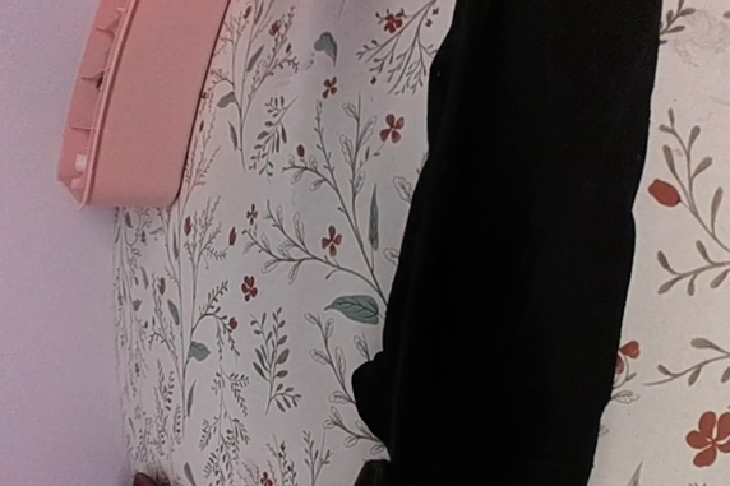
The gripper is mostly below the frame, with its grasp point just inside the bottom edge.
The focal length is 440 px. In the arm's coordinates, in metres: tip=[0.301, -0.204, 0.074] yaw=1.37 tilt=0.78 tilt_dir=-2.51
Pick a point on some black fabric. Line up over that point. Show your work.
Black fabric: at (483, 393)
Spot straight below the gripper: (514, 409)
Gap right in the picture ≈ -0.012 m
Gap up in the picture ≈ 0.005 m
Picture right, in the arm's axes = (cos(yaw), sin(yaw)) = (cos(1.37), sin(1.37)) = (0.199, 0.980)
Picture up, in the arm's axes = (-sin(yaw), cos(yaw)) = (-0.980, 0.199)
Move = gap right · picture right + gap up · picture up = -0.012 · (0.199, 0.980) + 0.005 · (-0.980, 0.199) = (-0.007, -0.011) m
New position = tip + move = (0.301, -0.204) + (-0.007, -0.011) = (0.294, -0.215) m
Length of the move = √((-0.007)² + (-0.011)²) = 0.013 m
Already lined up (within 0.02 m)? 0.013 < 0.02, so yes
